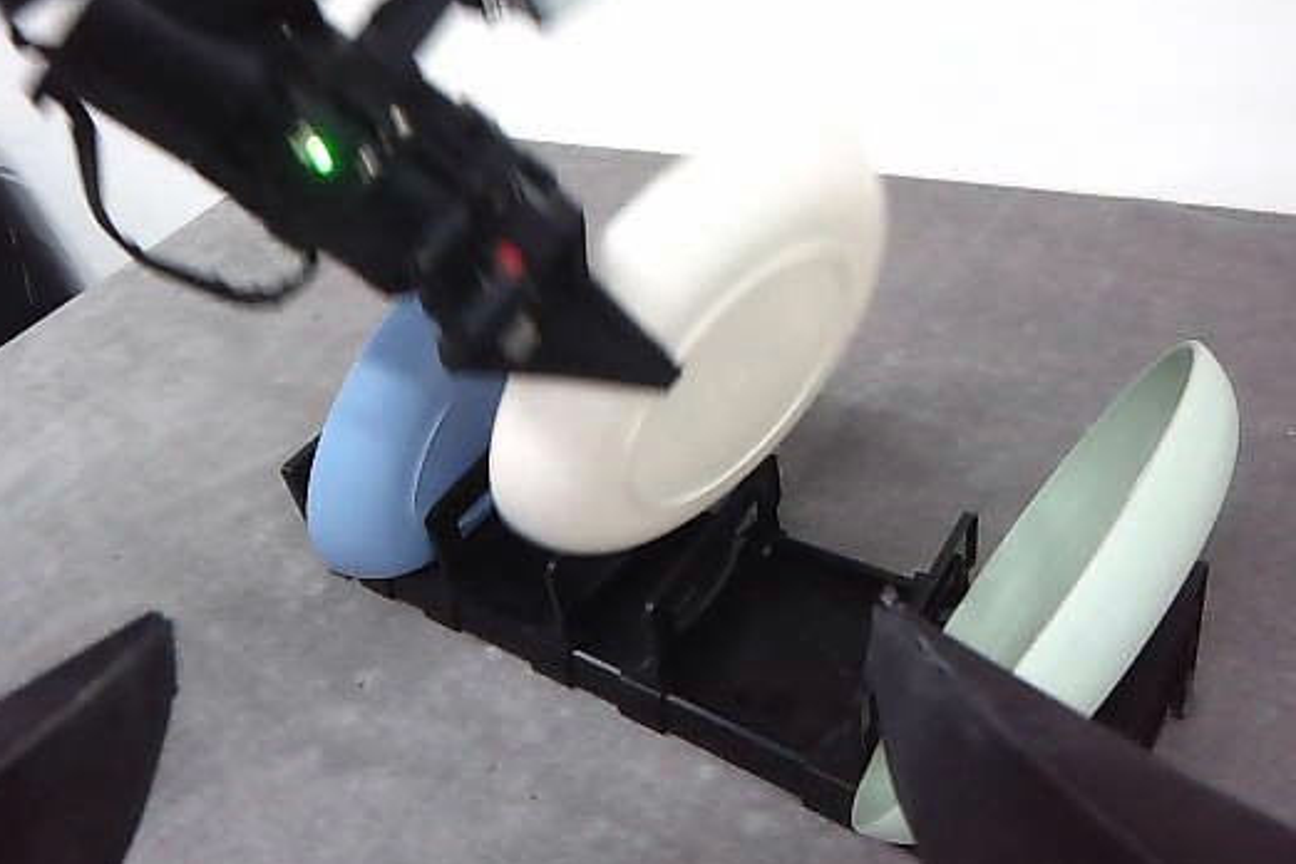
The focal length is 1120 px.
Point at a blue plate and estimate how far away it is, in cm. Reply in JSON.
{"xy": [410, 420], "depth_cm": 48.8}
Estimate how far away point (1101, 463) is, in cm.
45.4
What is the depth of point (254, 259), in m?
0.978
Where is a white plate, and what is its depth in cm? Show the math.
Pixel: (741, 259)
Endpoints: (559, 549), (824, 135)
Span in the image = sqrt((824 - 559)^2 + (549 - 135)^2) = 492 px
Actual span: about 16.8 cm
Distance = focal length * actual span / span in the image = 1120 * 16.8 / 492 = 38.2 cm
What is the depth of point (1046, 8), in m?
0.695
